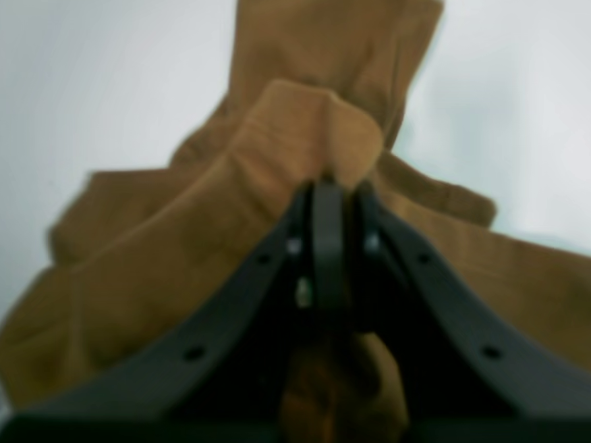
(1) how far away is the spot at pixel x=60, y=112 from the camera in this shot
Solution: approx. 346 millimetres
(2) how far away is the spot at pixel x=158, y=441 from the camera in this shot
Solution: approx. 40 millimetres
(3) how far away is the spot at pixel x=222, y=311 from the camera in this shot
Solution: approx. 72 millimetres
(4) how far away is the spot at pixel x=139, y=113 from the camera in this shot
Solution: approx. 306 millimetres
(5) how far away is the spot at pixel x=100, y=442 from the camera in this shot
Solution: approx. 41 millimetres
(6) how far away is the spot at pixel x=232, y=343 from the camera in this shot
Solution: approx. 63 millimetres
